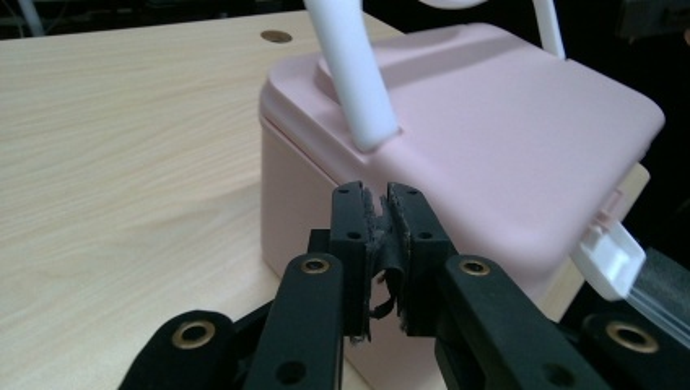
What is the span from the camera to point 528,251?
0.377 ft

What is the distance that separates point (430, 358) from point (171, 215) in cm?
21.9

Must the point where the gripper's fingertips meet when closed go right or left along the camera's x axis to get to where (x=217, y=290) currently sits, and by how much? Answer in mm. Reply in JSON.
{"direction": "left", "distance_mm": 97}

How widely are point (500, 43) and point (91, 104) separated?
1.244 feet

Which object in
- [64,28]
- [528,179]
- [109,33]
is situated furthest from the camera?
[64,28]

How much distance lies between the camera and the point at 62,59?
0.401 m

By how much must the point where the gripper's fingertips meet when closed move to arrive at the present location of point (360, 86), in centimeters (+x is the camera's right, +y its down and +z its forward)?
(-0.4, -4.8, 2.0)

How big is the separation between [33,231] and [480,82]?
0.311m

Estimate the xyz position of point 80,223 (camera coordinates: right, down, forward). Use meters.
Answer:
(-0.194, 0.021, 0.257)

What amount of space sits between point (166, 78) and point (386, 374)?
39.6 cm

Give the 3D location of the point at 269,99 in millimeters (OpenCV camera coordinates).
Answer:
(-36, -46, 169)

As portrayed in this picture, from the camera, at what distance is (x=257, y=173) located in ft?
1.078

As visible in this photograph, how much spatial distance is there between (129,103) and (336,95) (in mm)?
306

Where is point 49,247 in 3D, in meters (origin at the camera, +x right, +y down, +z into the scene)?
(-0.202, 0.036, 0.240)

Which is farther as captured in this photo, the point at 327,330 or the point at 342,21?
the point at 342,21

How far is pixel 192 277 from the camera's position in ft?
0.802

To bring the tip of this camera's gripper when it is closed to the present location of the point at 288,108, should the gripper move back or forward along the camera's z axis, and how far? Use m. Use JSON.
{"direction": "forward", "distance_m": 0.047}

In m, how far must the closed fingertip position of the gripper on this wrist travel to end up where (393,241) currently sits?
0.031

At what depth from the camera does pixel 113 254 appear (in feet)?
0.804

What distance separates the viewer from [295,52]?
20.71 inches

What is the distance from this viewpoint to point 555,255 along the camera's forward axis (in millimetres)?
121

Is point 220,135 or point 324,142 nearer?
point 324,142

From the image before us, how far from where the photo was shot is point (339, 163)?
0.490 feet

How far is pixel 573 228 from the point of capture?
132 mm

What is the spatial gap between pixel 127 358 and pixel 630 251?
287mm

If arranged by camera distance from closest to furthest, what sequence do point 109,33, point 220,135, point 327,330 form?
point 327,330
point 220,135
point 109,33

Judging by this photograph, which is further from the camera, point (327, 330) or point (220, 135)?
point (220, 135)
